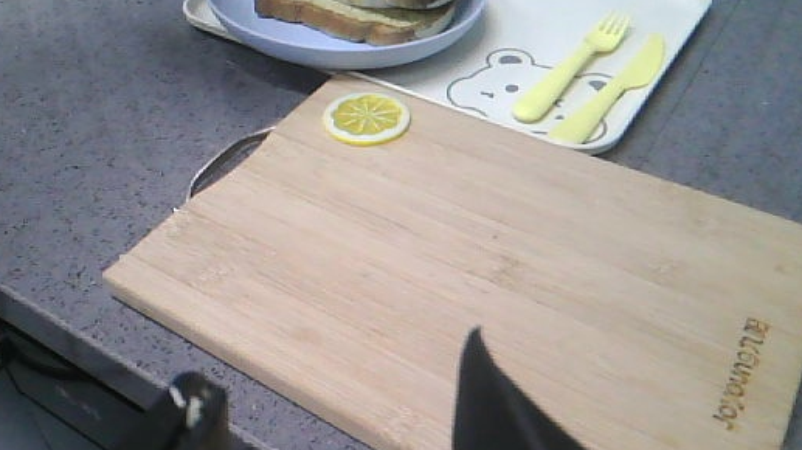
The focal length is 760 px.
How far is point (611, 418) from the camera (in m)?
0.34
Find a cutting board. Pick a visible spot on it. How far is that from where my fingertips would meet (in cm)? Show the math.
Where the fingertips would meet: pixel (340, 422), depth ≈ 11.7 cm
Cutting board: pixel (647, 304), depth ≈ 38.9 cm
Forward = object depth - fingertip depth = 38.9 - 11.7 = 27.2 cm
Right of the fingertips ≈ 16.2 cm
Down from the fingertips ≈ 1.5 cm
Distance = √(forward² + right² + down²) = √(27.2² + 16.2² + 1.5²) = 31.7 cm
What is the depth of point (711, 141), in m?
0.51
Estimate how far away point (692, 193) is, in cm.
44.8
